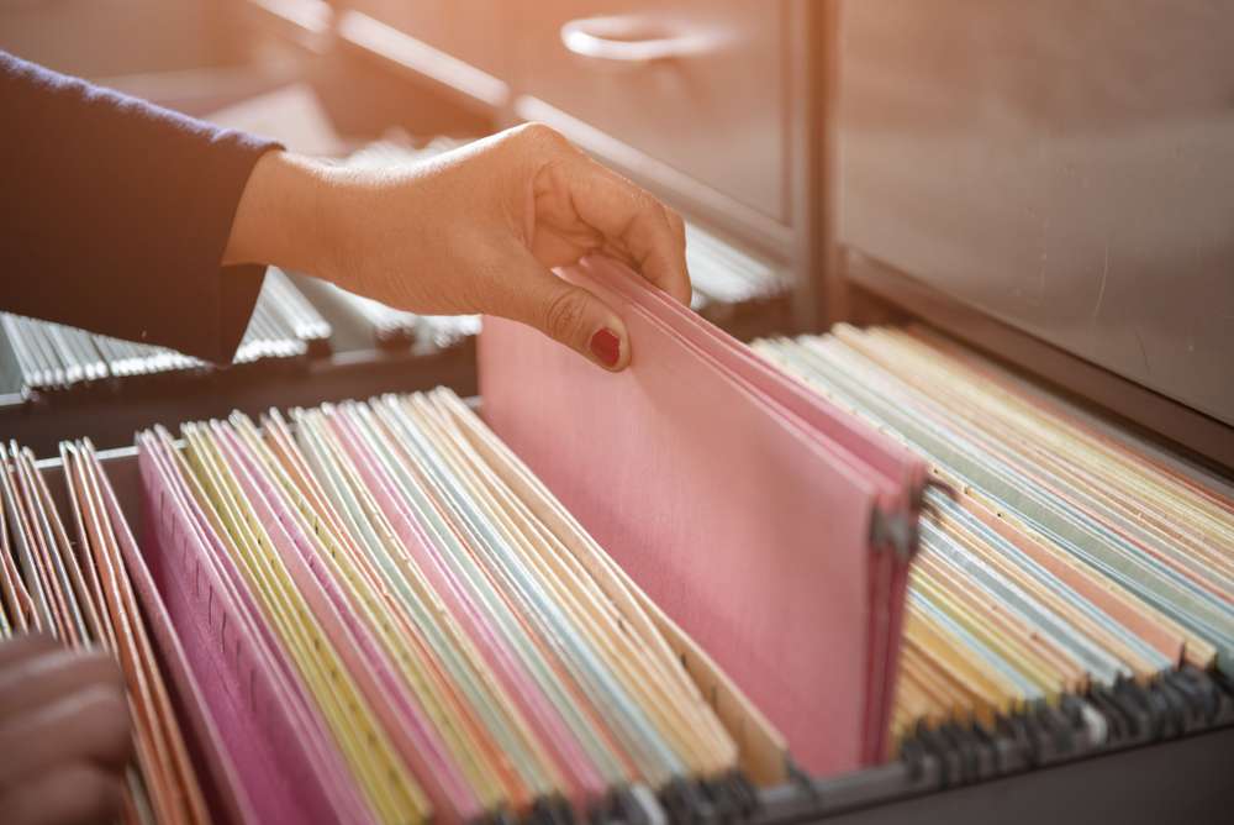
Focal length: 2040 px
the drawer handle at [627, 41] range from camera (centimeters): 151.1
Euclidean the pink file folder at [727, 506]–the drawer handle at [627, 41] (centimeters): 71.3
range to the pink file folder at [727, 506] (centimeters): 87.2
